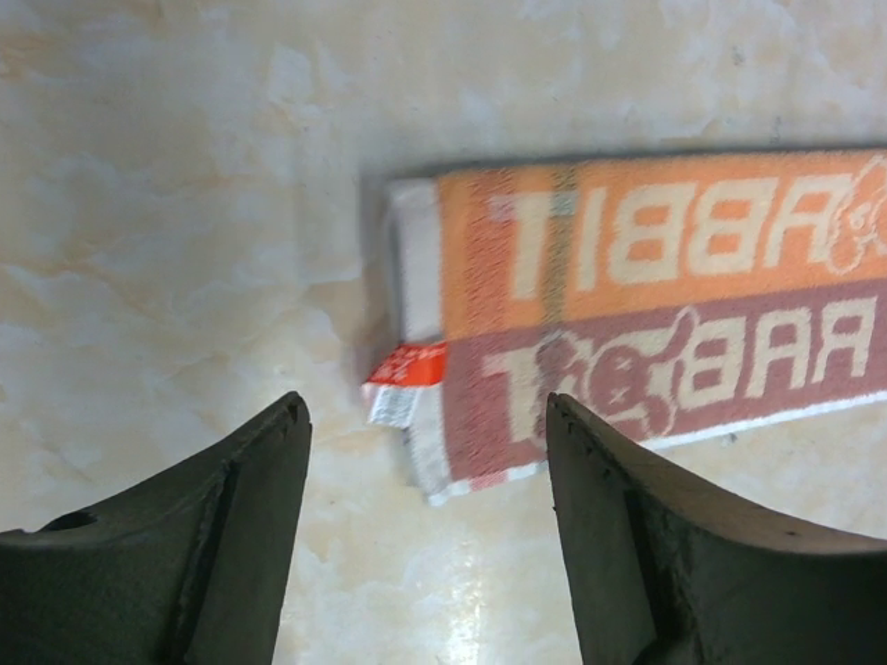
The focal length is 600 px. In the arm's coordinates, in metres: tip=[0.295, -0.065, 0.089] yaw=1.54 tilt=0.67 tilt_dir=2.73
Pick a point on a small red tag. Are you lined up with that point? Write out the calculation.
Small red tag: at (415, 363)
Going straight down, the gripper lands at: (368, 332)
Gap right in the picture ≈ 0.015 m
Gap up in the picture ≈ -0.010 m
Picture right, in the arm's axes = (cos(yaw), sin(yaw)) = (cos(1.54), sin(1.54)) = (0.031, 1.000)
Picture up, in the arm's axes = (-sin(yaw), cos(yaw)) = (-1.000, 0.031)
Move = gap right × picture right + gap up × picture up = 0.015 × (0.031, 1.000) + (-0.010) × (-1.000, 0.031) = (0.010, 0.015) m
Goal = tip + move = (0.295, -0.065) + (0.010, 0.015) = (0.305, -0.050) m
Distance to move = √(0.010² + 0.015²) = 0.018 m
Lined up (within 0.02 m)? 0.018 < 0.02, so yes
